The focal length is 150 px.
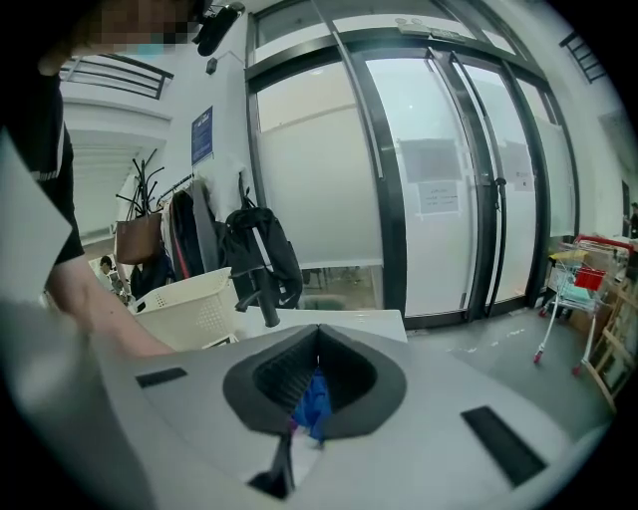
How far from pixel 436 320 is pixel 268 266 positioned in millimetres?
1409

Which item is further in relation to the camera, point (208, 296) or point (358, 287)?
point (358, 287)

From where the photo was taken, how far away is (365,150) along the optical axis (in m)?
0.93

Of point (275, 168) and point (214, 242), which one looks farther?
point (275, 168)

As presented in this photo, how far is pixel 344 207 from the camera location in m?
1.07

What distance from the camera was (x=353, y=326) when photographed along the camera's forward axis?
347mm

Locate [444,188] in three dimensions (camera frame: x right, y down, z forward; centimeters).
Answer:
(87.3, -44.9, 82.0)

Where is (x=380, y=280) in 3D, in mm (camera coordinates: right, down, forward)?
(508, 224, 1176)

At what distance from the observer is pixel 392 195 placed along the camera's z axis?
915 mm

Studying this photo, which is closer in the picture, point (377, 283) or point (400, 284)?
point (400, 284)

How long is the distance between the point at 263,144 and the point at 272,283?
47.01 inches

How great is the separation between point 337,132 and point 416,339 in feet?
5.94

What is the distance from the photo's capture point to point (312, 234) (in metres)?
1.19

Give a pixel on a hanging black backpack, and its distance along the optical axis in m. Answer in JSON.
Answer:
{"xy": [253, 249], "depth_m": 0.687}

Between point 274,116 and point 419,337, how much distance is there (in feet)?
7.63

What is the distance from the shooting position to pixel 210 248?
0.68 meters

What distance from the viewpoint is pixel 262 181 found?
1.18m

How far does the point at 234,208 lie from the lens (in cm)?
76.4
